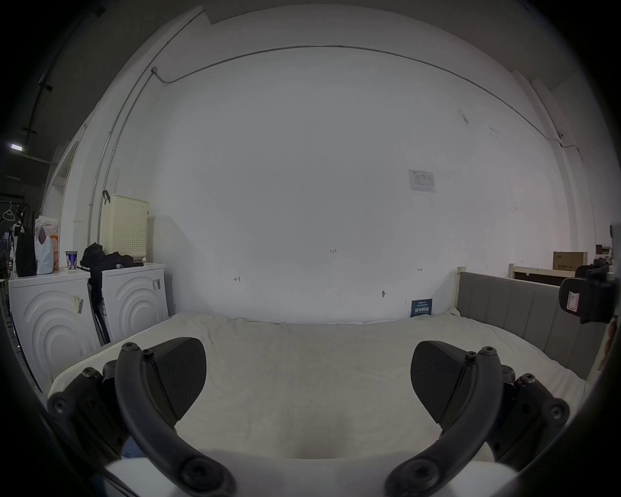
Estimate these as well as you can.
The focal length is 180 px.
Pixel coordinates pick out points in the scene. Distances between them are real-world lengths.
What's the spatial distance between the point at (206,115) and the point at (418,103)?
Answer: approx 192.5 cm
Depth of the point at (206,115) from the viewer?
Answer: The camera is 120.9 cm from the point at (206,115).
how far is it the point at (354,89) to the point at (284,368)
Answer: Somewhere around 194.7 cm.
